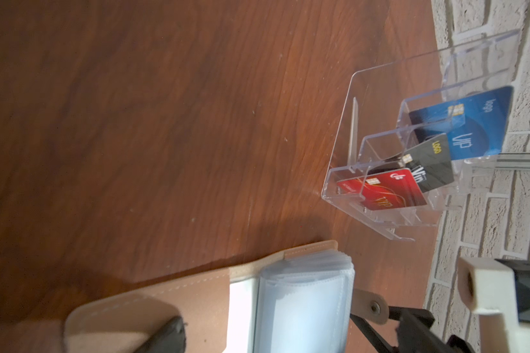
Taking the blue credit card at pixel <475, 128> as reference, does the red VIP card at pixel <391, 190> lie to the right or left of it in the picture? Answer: left
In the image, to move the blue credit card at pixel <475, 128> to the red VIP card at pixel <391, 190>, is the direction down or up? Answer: down
